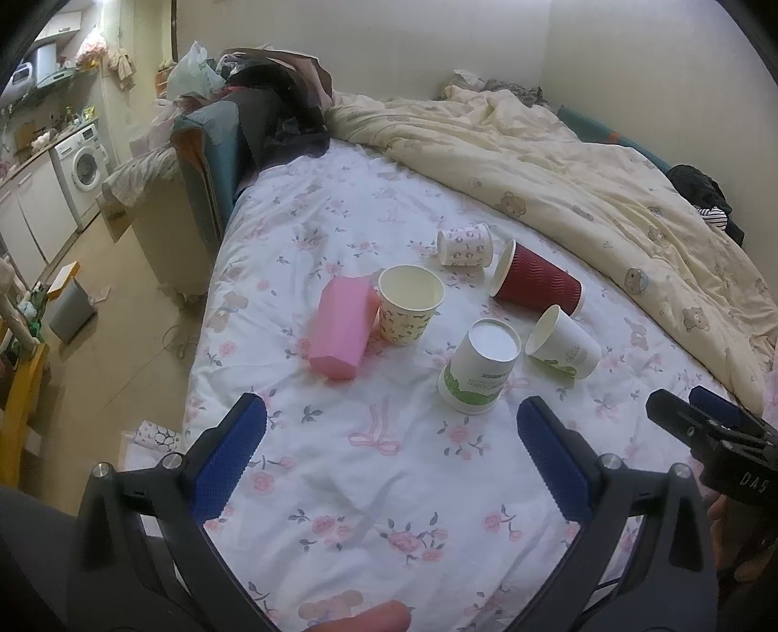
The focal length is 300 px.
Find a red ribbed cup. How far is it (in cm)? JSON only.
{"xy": [535, 284], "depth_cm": 36.0}
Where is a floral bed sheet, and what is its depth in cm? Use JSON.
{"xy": [341, 462], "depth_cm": 23.9}
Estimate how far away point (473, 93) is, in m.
1.079
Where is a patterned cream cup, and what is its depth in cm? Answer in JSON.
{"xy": [409, 304], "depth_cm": 29.8}
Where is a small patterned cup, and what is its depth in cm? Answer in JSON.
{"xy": [465, 246], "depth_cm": 41.6}
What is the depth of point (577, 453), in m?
0.067
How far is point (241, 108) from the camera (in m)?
0.481
